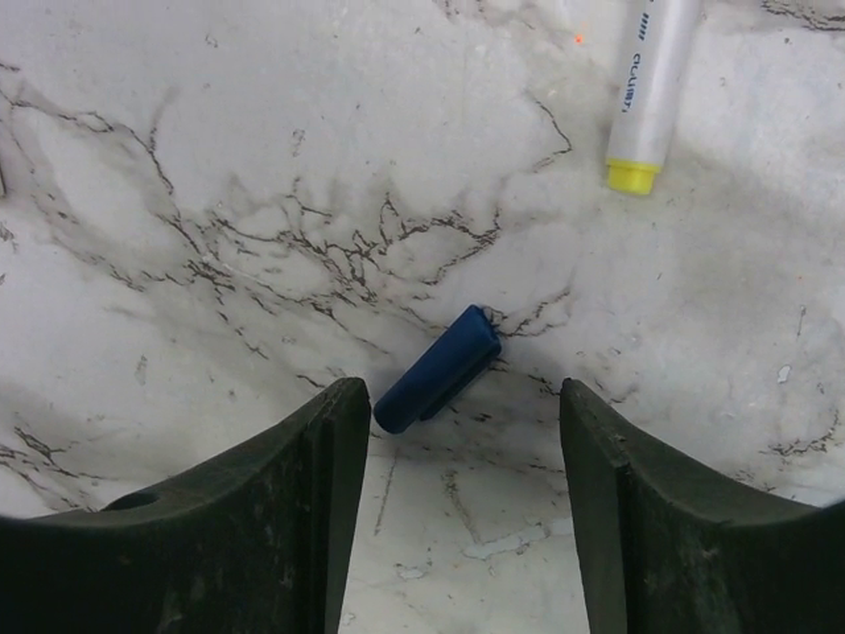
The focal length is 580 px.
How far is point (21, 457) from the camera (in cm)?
18.8
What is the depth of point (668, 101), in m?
0.12
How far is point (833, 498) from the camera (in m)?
0.15
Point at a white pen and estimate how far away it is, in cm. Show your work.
Pixel: (659, 36)
Edges: (621, 87), (679, 100)
Apparent span = sqrt((679 - 621)^2 + (100 - 87)^2) = 59 px
Real span: about 1.3 cm
Depth = focal length * real span / apparent span = 580 * 1.3 / 59 = 12.8 cm
